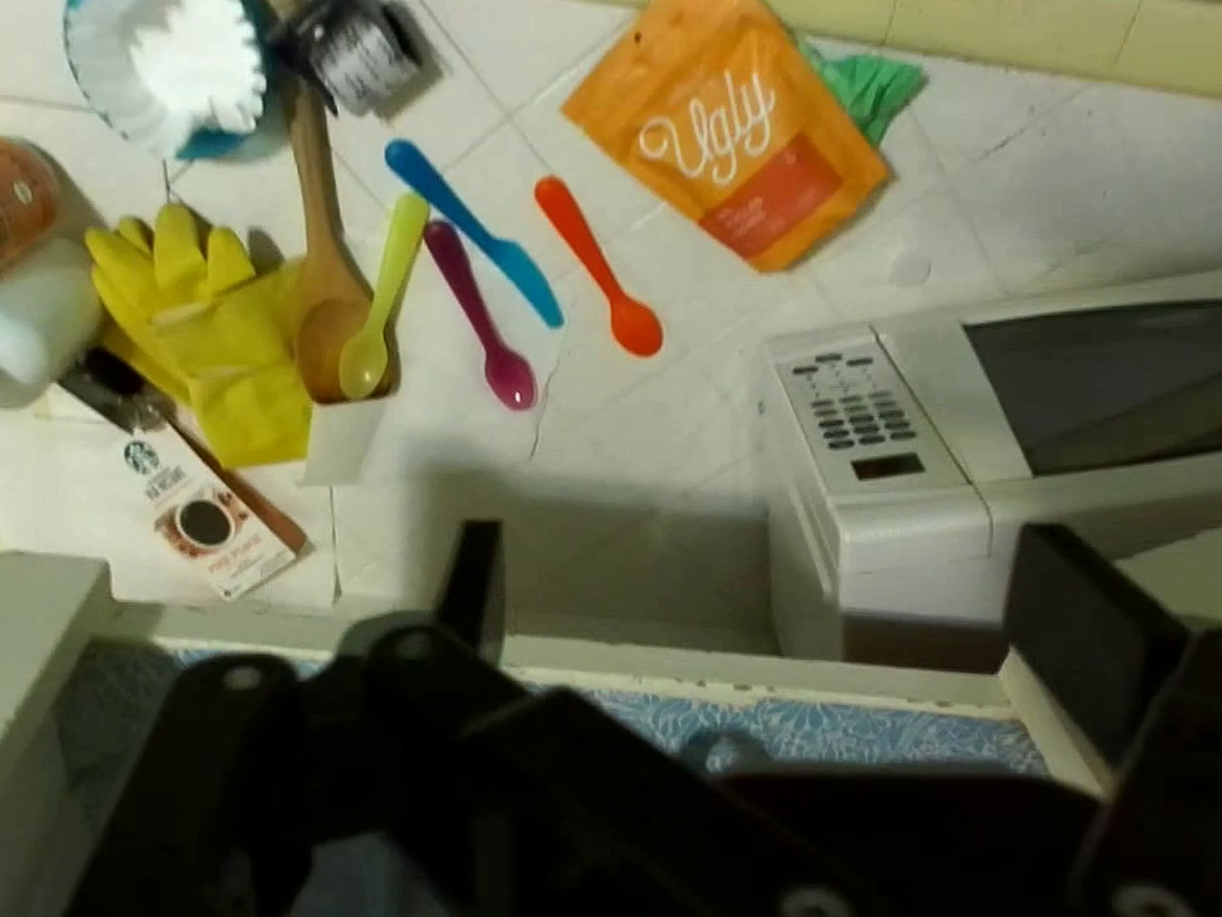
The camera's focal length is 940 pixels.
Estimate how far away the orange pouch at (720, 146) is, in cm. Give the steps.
True size ≈ 12.6 cm
Opposite edges: (671, 204), (802, 51)
Size in the image = √((802 − 671)² + (204 − 51)²) = 201 px
Distance from the camera = focal length × true size ÷ size in the image = 940 × 12.6 ÷ 201 = 58.9 cm
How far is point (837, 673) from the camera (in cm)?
43.0
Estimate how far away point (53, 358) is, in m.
0.60
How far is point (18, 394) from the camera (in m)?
0.59
